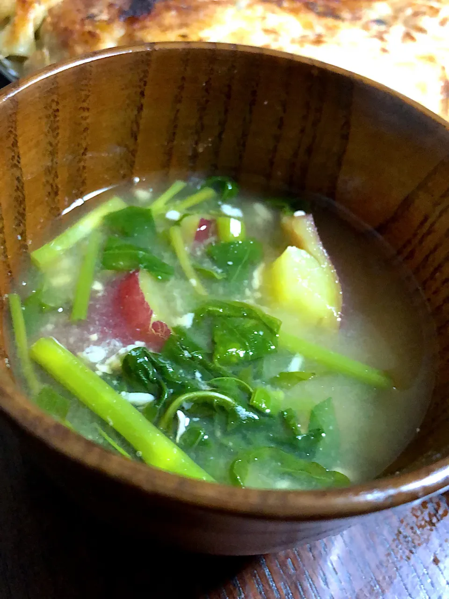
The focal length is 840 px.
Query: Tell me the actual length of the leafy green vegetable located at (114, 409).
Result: approx. 0.048 m
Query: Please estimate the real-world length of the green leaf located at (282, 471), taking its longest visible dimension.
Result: approx. 0.025 m
